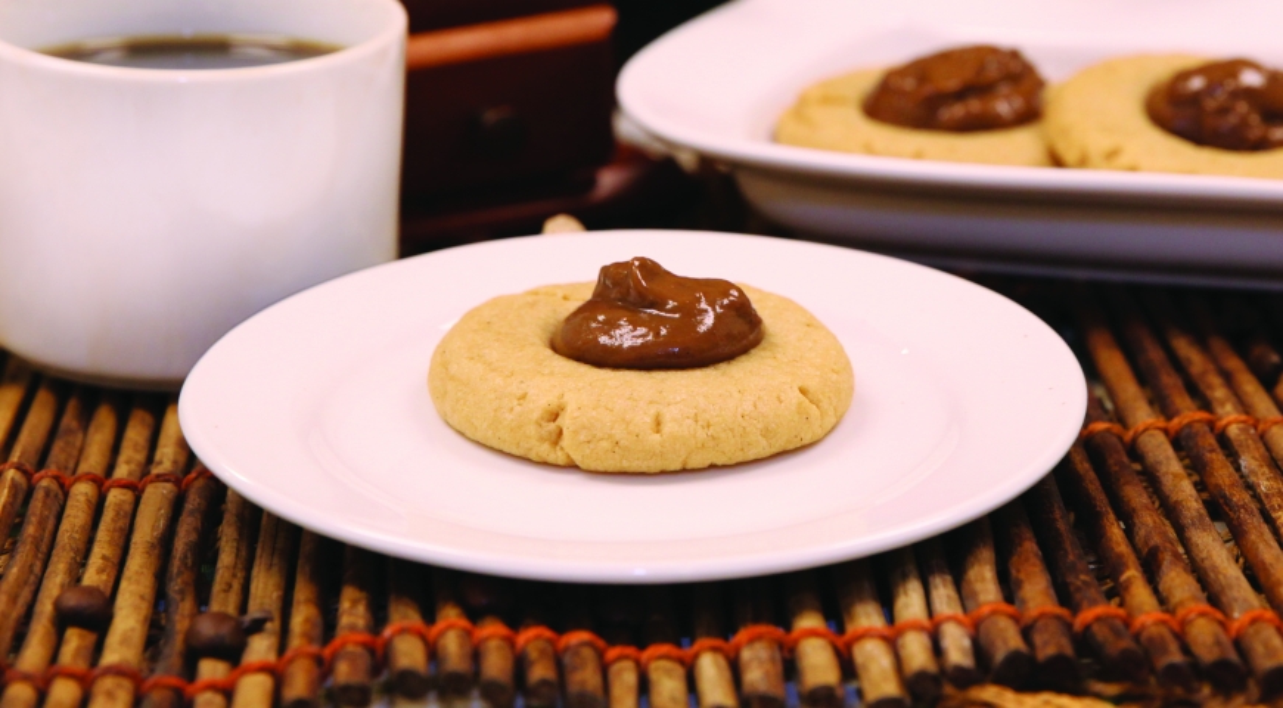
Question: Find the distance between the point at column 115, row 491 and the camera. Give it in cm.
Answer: about 37 centimeters

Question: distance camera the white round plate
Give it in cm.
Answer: about 34 centimeters

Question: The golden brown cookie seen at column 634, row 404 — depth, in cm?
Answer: about 35 centimeters

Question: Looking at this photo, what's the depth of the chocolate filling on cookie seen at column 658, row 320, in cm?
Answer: about 36 centimeters

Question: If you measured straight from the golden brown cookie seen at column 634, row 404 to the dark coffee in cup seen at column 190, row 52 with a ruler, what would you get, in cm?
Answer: about 14 centimeters

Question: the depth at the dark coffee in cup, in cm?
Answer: about 42 centimeters

